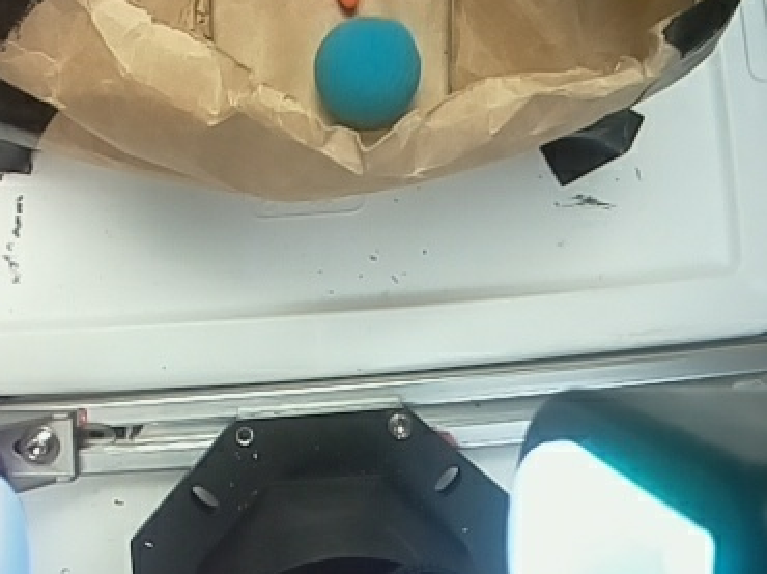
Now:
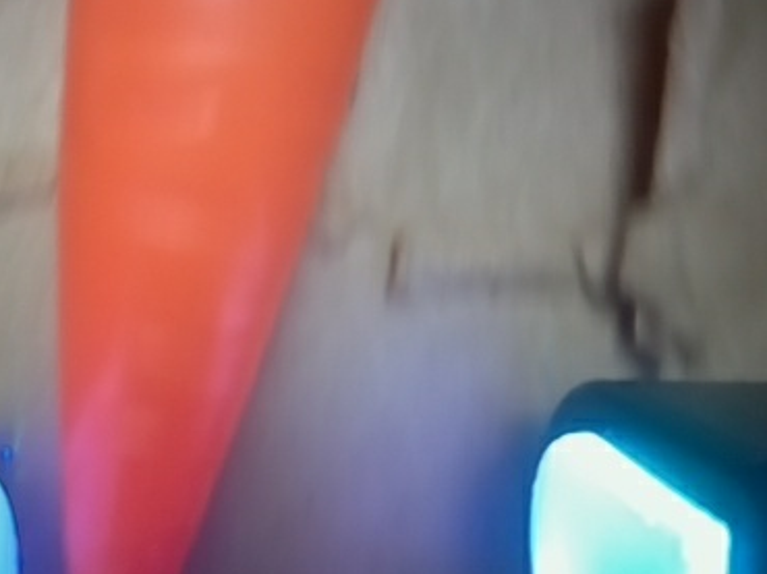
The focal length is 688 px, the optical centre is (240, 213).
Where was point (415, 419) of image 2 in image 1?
out of view
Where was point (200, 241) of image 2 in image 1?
out of view
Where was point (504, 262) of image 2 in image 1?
out of view
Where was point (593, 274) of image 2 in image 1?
out of view
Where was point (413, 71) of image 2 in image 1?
out of view
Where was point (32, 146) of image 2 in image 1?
out of view
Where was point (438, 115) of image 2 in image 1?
out of view
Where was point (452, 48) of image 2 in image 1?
out of view
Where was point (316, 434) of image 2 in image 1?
out of view
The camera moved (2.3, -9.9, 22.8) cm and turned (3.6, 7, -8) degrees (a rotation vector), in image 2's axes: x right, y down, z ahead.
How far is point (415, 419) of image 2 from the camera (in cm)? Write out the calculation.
Match in image 1: out of view, so can't triangulate
Depth by eye ≈ 7.0 cm
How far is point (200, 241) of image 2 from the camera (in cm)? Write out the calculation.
Match in image 1: out of view, so can't triangulate
Depth by eye ≈ 5.8 cm
